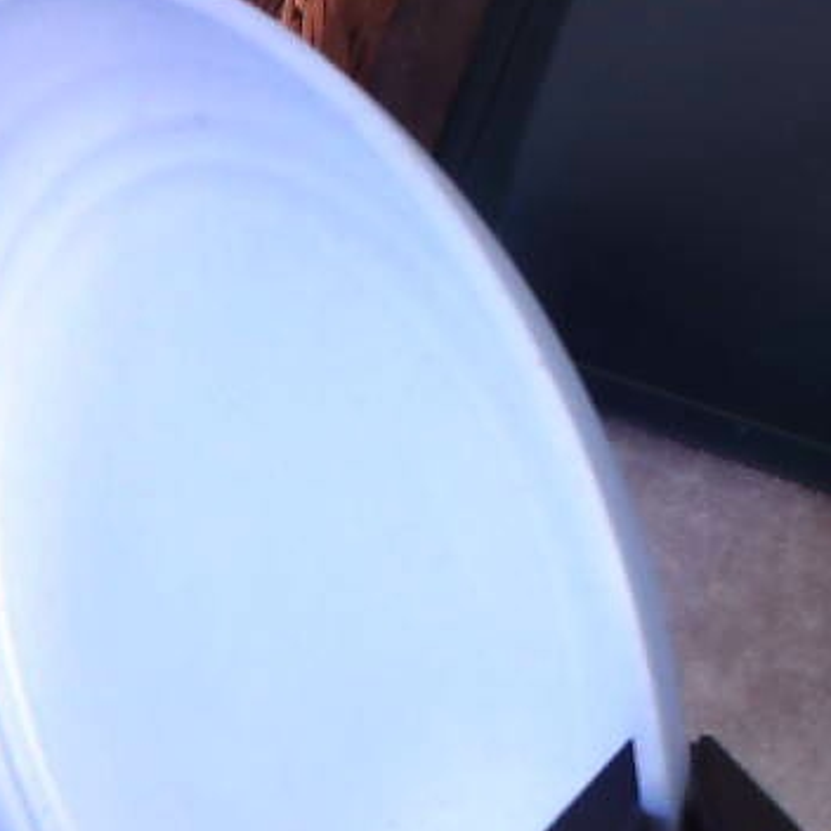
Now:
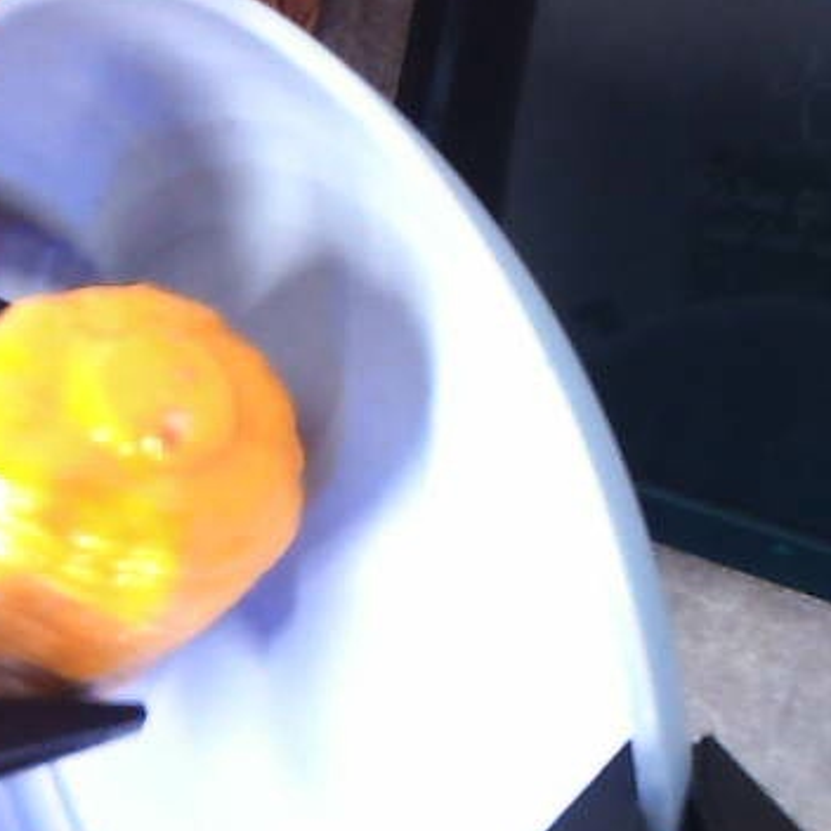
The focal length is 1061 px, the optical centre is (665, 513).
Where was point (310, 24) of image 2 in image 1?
[390, 6]
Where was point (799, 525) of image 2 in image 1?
[755, 414]
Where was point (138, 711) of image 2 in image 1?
hidden
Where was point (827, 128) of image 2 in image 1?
[806, 140]
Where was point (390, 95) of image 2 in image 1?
[452, 71]
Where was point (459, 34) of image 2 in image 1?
[521, 34]
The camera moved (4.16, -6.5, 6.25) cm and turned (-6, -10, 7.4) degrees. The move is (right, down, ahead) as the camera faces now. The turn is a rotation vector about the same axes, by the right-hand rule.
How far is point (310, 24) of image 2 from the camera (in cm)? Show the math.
Same point in image 1: (390, 6)
Lens distortion: small
Corrected for the turn = (390, 6) rotated by (6, 10, -7.4) degrees = (500, -87)
Parallax in x = 500 − 310 = 190 px
Pixels from centre = 500 − 665 = -165 px
Depth = (focal length × move right − pixels from centre × move ahead) ÷ parallax = (1061 × 4.16 − (-165) × 6.25) ÷ 190 = (4413.76 − (-1031.25)) ÷ 190 = 5445.01 ÷ 190 = 28.7 cm
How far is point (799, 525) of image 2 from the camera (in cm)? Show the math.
Same point in image 1: (755, 414)
Lens distortion: small
Corrected for the turn = (755, 414) rotated by (6, 10, -7.4) degrees = (927, 272)
Parallax in y = 272 − 525 = -253 px
Pixels from centre = 272 − 513 = -241 px
Depth = (focal length × move down − pixels from centre × move ahead) ÷ parallax = (1061 × (-6.5) − (-241) × 6.25) ÷ (-253) = (-6896.5 − (-1506.25)) ÷ (-253) = -5390.25 ÷ (-253) = 21.3 cm
